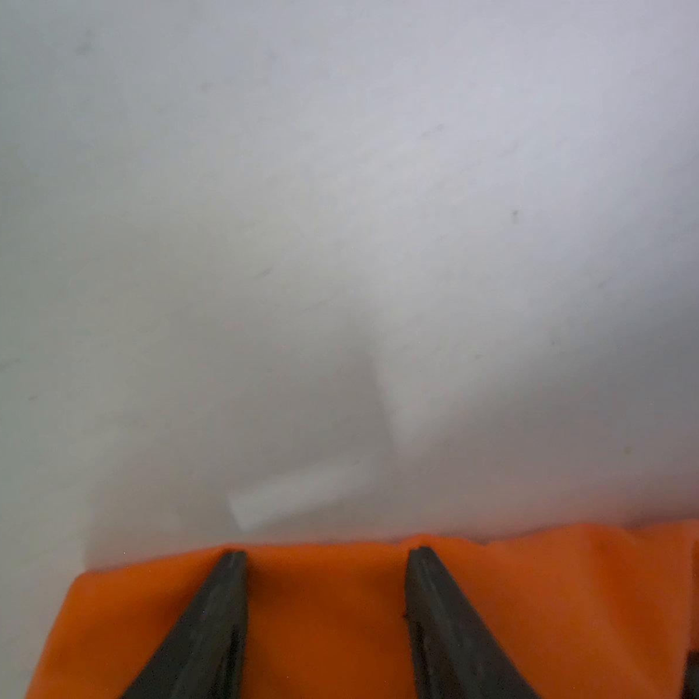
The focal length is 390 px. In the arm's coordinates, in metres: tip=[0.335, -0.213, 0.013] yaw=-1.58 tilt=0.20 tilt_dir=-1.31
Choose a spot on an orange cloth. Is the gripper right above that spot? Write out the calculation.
Orange cloth: pixel (324, 610)
Spot straight below the gripper: (332, 566)
Error right in the picture ≈ -0.004 m
Error up in the picture ≈ -0.005 m
Picture right, in the arm's axes = (cos(yaw), sin(yaw)) = (cos(-1.58), sin(-1.58)) = (-0.009, -1.000)
Picture up, in the arm's axes = (-sin(yaw), cos(yaw)) = (1.000, -0.009)
Move = error right × picture right + error up × picture up = -0.004 × (-0.009, -1.000) + (-0.005) × (1.000, -0.009) = (-0.005, 0.004) m
Goal = tip + move = (0.335, -0.213) + (-0.005, 0.004) = (0.330, -0.209) m
Distance to move = √((-0.005)² + 0.004²) = 0.006 m
Lined up (within 0.02 m)? 0.006 < 0.02, so yes
